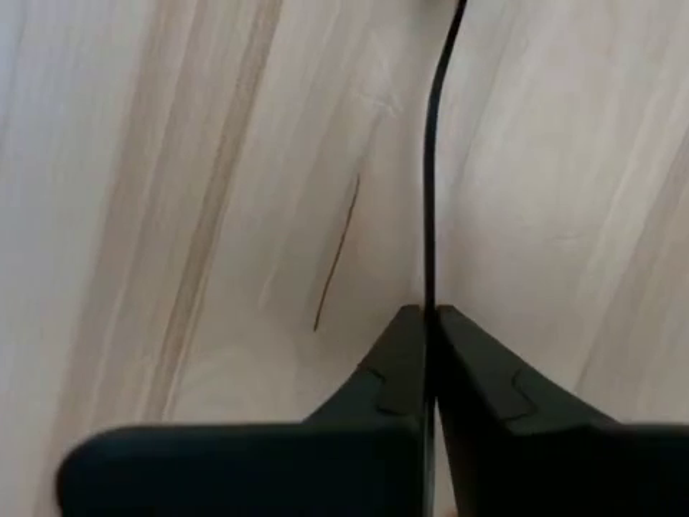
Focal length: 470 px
Give me the range from the camera to the spot at pixel (x=13, y=137).
a. 6.7 centimeters b. 16.6 centimeters c. 26.1 centimeters d. 10.5 centimeters

d

Please tell me the depth of the spot at pixel (x=505, y=42) as seen from the camera.
a. 16.3 centimeters b. 10.0 centimeters

b

Find the depth of the spot at pixel (x=104, y=94).
a. 10.3 centimeters b. 17.8 centimeters c. 30.6 centimeters d. 52.6 centimeters

a

Find the distance between the spot at pixel (x=586, y=339) and the camera.
a. 5.4 centimeters b. 11.3 centimeters

b

Find the depth of the spot at pixel (x=181, y=299).
a. 11.2 centimeters b. 5.6 centimeters

a

The spot at pixel (x=203, y=223) is how far from the camera?
a. 10.8 centimeters b. 23.0 centimeters

a

